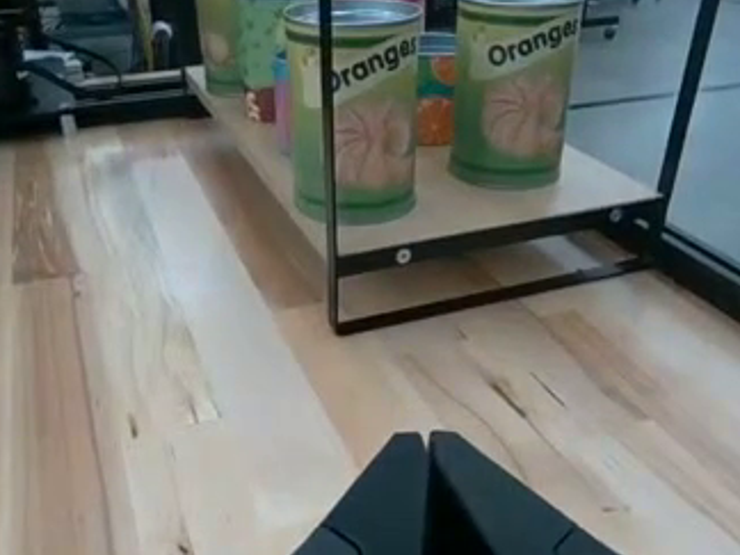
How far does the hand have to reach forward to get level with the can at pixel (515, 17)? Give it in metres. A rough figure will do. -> The can at pixel (515, 17) is 0.32 metres ahead.
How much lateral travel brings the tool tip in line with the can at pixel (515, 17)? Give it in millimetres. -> That's 73 millimetres right.
